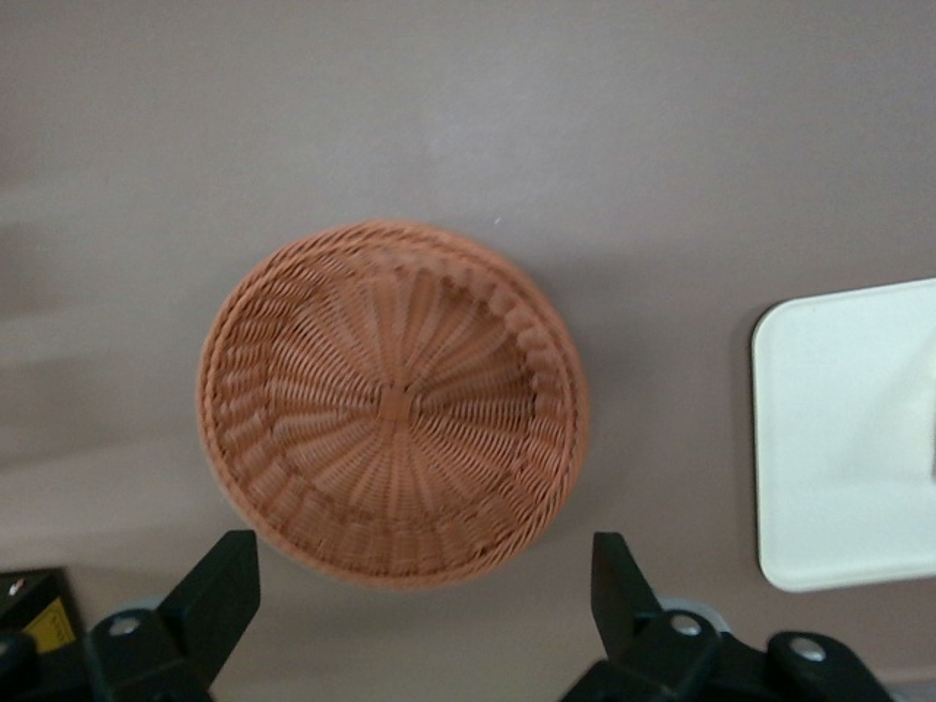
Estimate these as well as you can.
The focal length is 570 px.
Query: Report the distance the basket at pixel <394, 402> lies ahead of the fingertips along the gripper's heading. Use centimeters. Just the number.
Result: 30.0
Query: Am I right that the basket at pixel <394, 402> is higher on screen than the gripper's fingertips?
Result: yes
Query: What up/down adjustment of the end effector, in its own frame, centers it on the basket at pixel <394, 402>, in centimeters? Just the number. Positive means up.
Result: -3.4
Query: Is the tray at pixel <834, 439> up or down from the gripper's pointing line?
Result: down
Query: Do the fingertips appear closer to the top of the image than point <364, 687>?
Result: yes
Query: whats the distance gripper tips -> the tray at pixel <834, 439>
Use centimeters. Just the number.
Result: 44.2
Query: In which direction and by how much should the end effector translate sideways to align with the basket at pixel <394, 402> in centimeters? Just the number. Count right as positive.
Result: -5.0
